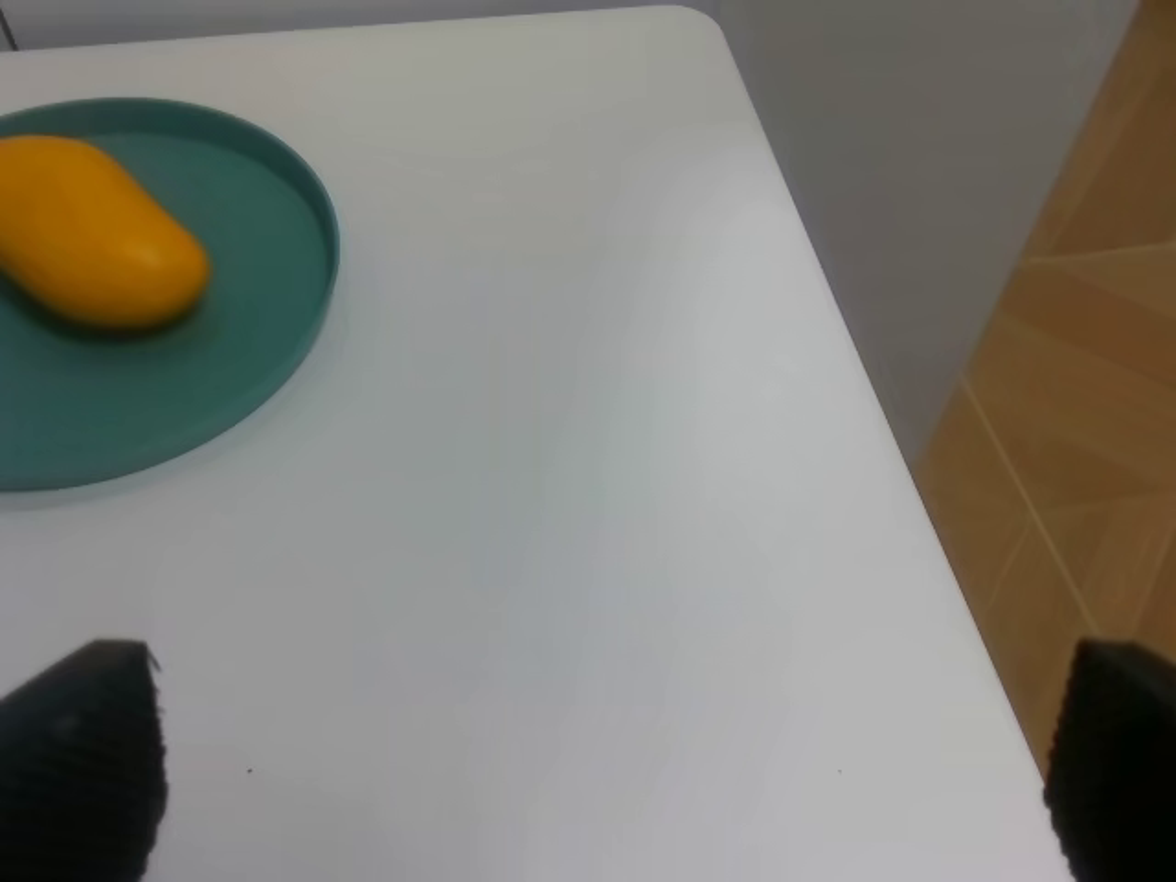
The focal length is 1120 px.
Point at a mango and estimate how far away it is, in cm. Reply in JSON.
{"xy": [92, 247], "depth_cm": 45.4}
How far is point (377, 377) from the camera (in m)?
0.488
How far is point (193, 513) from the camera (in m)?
0.437
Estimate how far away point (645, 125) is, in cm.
61.8
